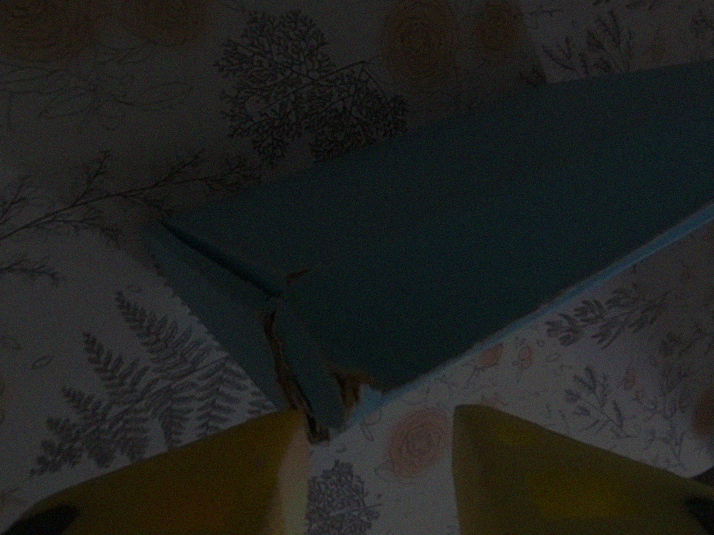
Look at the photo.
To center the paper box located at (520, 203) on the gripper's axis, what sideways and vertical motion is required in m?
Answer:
right 0.032, up 0.015
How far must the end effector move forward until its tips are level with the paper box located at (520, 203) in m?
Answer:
0.057
